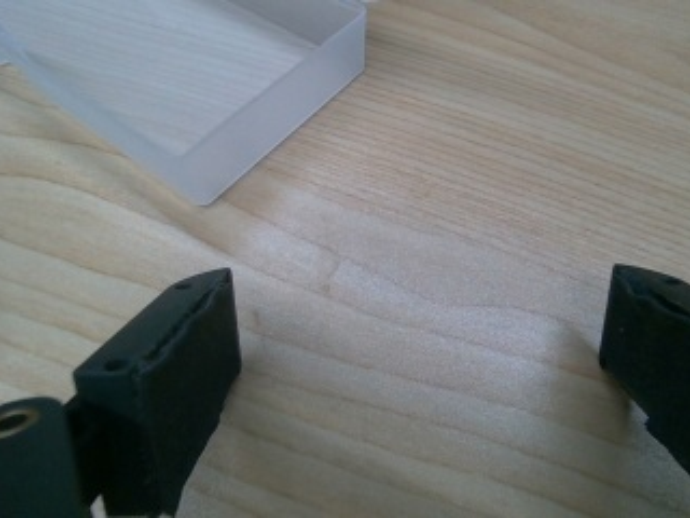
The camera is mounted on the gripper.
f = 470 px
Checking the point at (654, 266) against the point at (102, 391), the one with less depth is the point at (102, 391).
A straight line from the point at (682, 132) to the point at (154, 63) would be 16.4 cm long.
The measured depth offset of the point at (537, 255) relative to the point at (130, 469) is 5.1 cm.
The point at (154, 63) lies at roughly 15.5 cm from the camera.
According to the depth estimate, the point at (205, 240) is 12.1 cm from the camera.
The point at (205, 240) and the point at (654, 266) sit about 11.2 cm from each other.
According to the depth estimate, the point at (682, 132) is 12.9 cm from the camera.
